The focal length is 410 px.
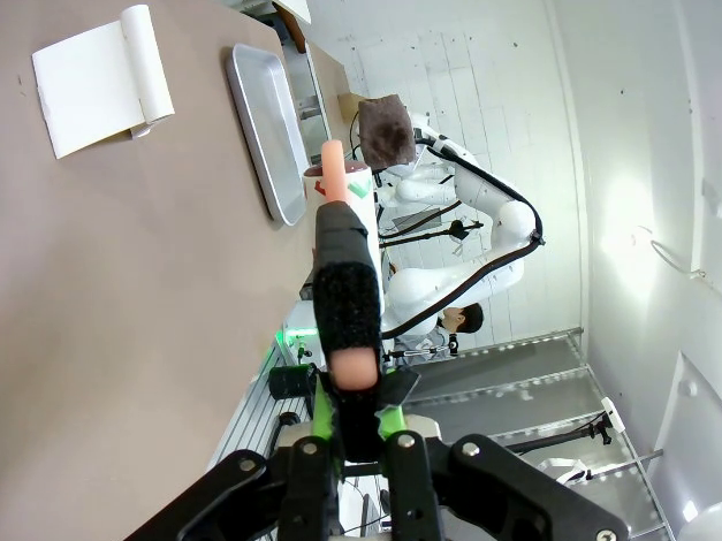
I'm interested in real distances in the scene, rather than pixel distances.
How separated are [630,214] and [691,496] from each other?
7.532 ft

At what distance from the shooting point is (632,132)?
2.521 meters

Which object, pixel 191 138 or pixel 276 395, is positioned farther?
pixel 276 395

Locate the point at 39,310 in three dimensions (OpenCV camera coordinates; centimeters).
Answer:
(-24.0, 2.6, 24.4)

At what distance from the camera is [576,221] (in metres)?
3.655

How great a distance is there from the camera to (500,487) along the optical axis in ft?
0.295

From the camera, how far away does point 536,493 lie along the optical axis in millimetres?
83

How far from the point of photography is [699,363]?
6.849 feet

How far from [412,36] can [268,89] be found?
10.616 feet

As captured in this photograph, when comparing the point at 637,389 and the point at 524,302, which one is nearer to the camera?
the point at 637,389

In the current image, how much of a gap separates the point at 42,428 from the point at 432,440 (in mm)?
279

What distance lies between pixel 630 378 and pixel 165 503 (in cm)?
386.3

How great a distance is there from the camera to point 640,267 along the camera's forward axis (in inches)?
109.39

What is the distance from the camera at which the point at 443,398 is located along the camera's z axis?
4.019 m

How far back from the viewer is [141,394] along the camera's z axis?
34.0 centimetres

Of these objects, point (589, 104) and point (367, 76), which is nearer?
point (589, 104)

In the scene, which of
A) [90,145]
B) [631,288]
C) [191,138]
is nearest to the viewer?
[90,145]

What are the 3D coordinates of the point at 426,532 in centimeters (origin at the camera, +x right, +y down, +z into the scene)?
(1.4, 5.5, 7.5)

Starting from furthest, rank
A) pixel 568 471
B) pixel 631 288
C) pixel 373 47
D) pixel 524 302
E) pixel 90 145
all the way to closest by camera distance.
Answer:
1. pixel 524 302
2. pixel 373 47
3. pixel 631 288
4. pixel 568 471
5. pixel 90 145

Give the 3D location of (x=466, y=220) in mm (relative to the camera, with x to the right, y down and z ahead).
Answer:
(809, -389, 3100)

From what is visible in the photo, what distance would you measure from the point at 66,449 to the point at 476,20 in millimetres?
4076

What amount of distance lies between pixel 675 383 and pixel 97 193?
11.187 ft

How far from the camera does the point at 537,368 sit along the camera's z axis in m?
3.986
